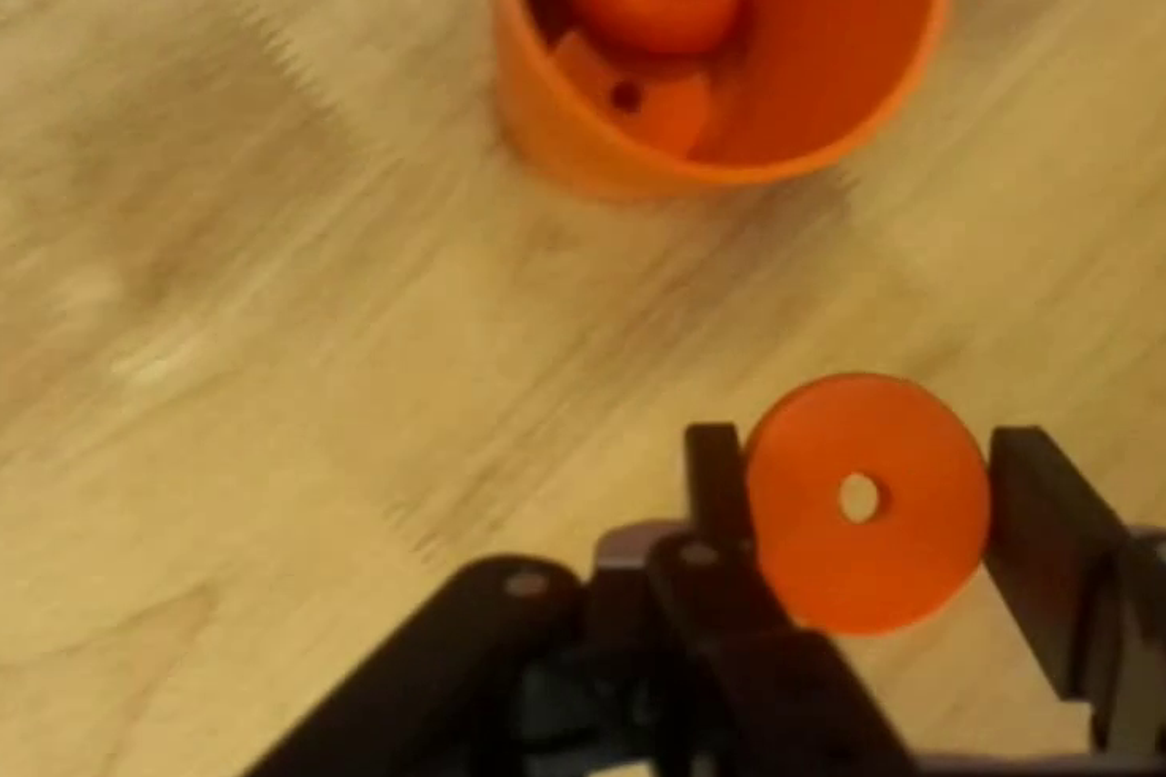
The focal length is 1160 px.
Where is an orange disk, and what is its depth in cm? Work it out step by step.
Position in the image: (863, 572)
Endpoints: (850, 373), (891, 628)
Span in the image = √((891 - 850)² + (628 - 373)²) = 258 px
Actual span ≈ 3.7 cm
Distance = focal length × actual span / span in the image = 1160 × 3.7 / 258 = 16.6 cm
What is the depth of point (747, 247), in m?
0.274
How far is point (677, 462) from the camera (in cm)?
26.9
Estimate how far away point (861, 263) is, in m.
0.282
